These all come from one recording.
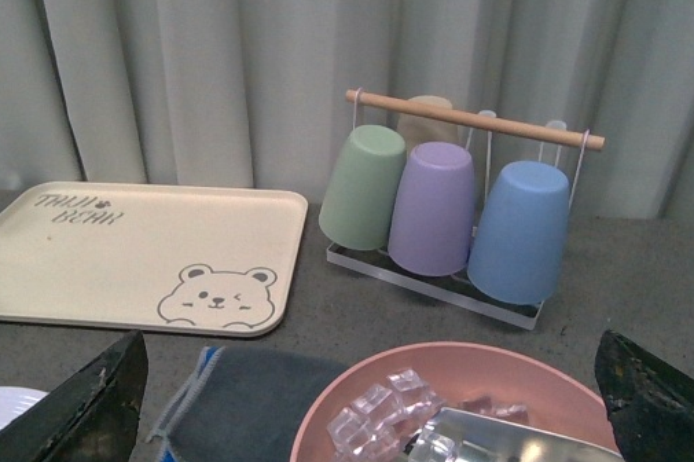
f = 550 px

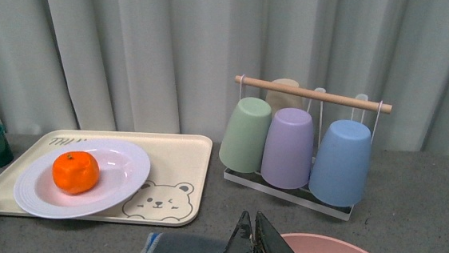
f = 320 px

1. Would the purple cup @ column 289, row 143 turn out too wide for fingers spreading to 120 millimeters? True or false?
False
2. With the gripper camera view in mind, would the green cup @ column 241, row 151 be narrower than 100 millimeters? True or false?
True
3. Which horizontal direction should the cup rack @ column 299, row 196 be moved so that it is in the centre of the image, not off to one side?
Left
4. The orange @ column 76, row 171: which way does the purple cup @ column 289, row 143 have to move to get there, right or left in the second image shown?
Left
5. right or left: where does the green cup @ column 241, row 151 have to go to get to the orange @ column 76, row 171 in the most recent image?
Left
